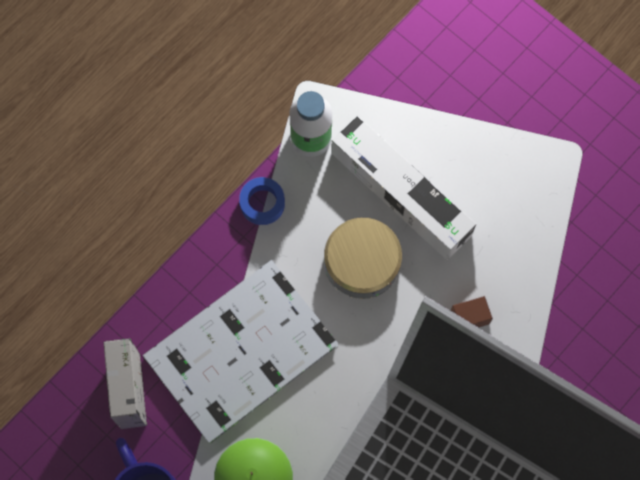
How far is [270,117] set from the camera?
249.8cm

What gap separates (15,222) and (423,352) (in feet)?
4.105

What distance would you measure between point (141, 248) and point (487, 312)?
1.081 m

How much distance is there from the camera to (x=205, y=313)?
4.871ft

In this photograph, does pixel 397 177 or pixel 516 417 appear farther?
pixel 397 177

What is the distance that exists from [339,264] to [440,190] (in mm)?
154

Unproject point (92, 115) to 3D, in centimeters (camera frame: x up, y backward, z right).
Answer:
(22.8, -249.8, -41.6)

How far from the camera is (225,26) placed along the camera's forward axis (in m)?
2.550

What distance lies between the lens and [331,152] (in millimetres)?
1546

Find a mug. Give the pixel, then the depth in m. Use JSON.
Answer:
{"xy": [139, 469], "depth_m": 1.396}

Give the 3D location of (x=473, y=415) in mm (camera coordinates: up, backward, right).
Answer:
(-183, -1423, 160)

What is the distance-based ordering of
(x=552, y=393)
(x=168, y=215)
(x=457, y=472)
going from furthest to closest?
(x=168, y=215), (x=457, y=472), (x=552, y=393)

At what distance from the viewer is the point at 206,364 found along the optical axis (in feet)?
4.818

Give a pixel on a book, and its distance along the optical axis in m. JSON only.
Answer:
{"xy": [240, 351], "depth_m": 1.473}

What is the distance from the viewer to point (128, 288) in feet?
7.892

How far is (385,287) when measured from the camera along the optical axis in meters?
1.481

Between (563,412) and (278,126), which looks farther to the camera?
(278,126)

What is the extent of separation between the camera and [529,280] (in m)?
1.509

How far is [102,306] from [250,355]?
0.974 meters
